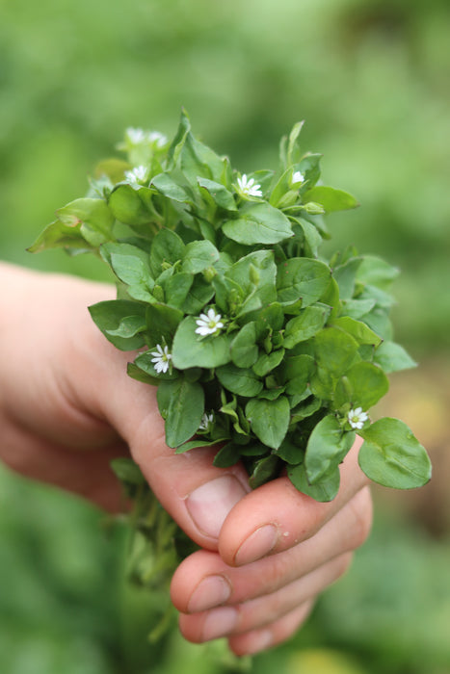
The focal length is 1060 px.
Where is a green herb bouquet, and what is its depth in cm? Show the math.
Location: (239, 320)
Opposite edges: (139, 131), (331, 497)
Size in pixels = √((331 - 139)² + (497 - 131)²) = 413 px
Real size ≈ 10.7 cm
Distance = focal length × real size / size in pixels = 1060 × 10.7 / 413 = 27.5 cm
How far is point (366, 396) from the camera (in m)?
0.265
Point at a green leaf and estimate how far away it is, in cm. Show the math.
Location: (393, 455)
Opposite edges: (364, 428), (425, 483)
Size in pixels = √((425 - 364)² + (483 - 428)²) = 82 px
Real size ≈ 2.1 cm
Distance = focal length × real size / size in pixels = 1060 × 2.1 / 82 = 27.1 cm
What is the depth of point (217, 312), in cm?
26.9
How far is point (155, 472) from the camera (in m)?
0.295
